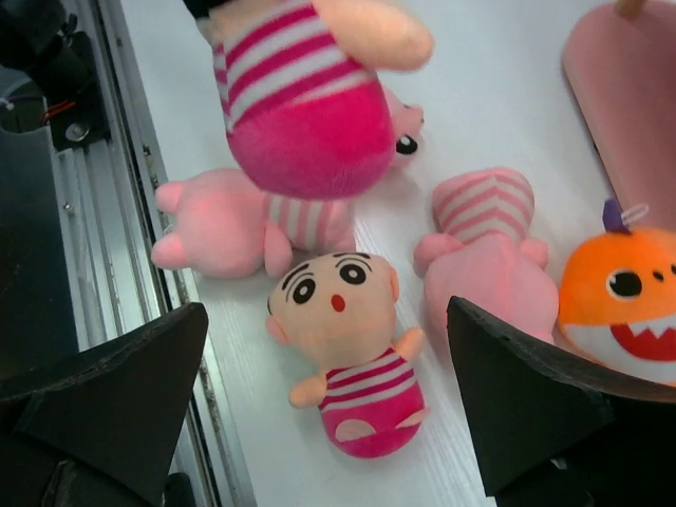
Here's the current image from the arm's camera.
### Sorting the orange monster and the doll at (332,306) by pixel x in descending order, which comes first, the doll or the orange monster?
the orange monster

### If an object sitting exactly at the photo's centre swapped places with the orange monster, which way would the orange monster move, right or left?
left

